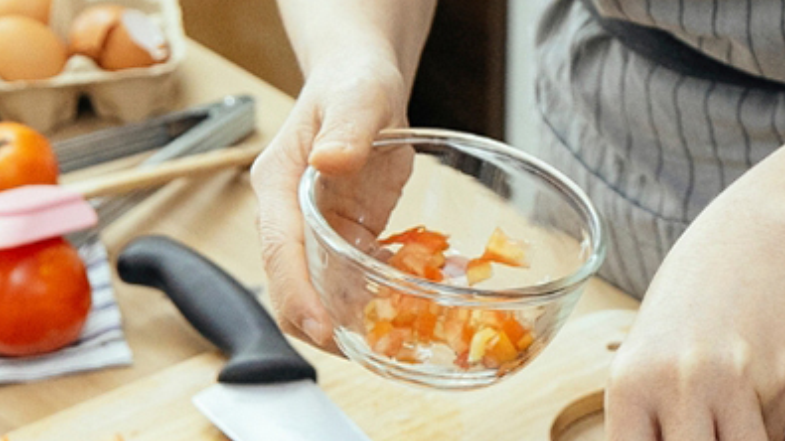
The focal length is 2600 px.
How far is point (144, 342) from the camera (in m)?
1.408
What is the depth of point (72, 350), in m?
1.398
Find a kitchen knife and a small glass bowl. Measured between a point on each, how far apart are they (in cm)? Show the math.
Kitchen knife: pixel (277, 392), depth ≈ 128.9 cm
Small glass bowl: pixel (468, 217), depth ≈ 117.8 cm
Offset in the image plane ≈ 13.0 cm
Depth offset = 128.9 − 117.8 = 11.1 cm
Total distance = √(offset in the image plane² + depth offset²) = √(13.0² + 11.1²) = 17.1 cm
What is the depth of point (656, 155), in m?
1.398
